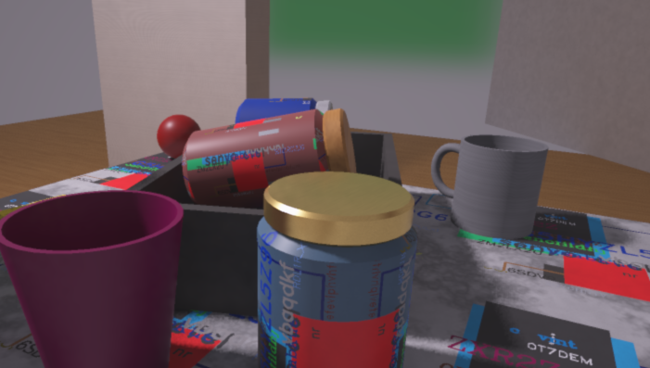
Please report the distance between the lens and the mug at (x=493, y=184). Report lengths in centimetres. Roughly is fine.

47

With the cup at (x=96, y=292) as zero, what's the depth of the point at (x=567, y=270) in centimetres? Roughly is fine.

21

Need depth of the jar at (x=263, y=156) from the camera. Report lengths in centimetres. Roughly is fine.

34

Can you tell how far the point at (x=612, y=332) is from the camera in centimetres? Roughly is fine.

33

What depth would a depth sensor at the camera report for the point at (x=342, y=306) in centimetres? Roughly is fine.

22

Tell me the distance from the camera to the point at (x=175, y=344). Report lengths in centimetres. Roughly is fine.

29

Of the point at (x=613, y=257) and the point at (x=305, y=287), which is a longer way from the camera?

point at (x=613, y=257)

